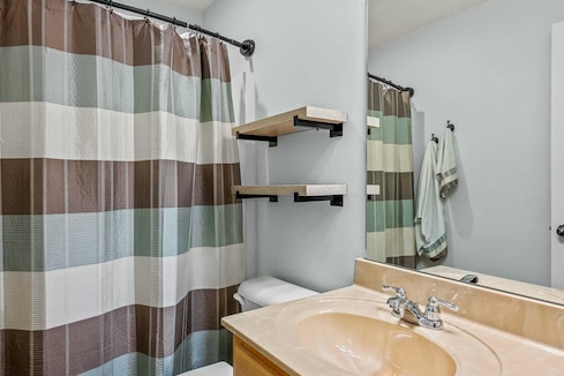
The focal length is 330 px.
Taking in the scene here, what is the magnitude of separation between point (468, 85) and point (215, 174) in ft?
3.81

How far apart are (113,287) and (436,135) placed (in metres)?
1.42

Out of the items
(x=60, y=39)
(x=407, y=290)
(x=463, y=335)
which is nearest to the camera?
(x=463, y=335)

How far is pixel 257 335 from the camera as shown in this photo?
0.86 metres

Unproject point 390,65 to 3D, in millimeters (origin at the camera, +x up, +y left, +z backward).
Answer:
(439, -388, -1148)

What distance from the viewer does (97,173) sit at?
4.53 feet

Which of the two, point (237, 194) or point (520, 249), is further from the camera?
point (237, 194)

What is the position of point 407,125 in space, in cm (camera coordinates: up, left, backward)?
(22, -44, -112)

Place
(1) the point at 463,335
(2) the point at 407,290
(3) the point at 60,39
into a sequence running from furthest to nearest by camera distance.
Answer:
(3) the point at 60,39, (2) the point at 407,290, (1) the point at 463,335

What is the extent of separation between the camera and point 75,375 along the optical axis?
52.7 inches

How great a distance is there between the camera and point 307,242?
1.47m

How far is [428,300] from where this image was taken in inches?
37.6

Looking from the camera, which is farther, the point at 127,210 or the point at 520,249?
the point at 127,210

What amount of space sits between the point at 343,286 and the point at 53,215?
3.83 ft

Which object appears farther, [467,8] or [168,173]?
[168,173]

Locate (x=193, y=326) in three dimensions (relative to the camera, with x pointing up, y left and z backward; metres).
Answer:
(-0.69, 0.44, -1.63)

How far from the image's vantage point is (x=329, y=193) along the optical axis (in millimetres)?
1230

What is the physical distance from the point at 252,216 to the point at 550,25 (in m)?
1.50

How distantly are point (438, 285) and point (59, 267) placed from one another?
4.54ft

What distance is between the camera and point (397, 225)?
1158 millimetres

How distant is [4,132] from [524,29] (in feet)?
5.72

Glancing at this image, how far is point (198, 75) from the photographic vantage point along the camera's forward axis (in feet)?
5.35

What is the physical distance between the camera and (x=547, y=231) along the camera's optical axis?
0.81 meters
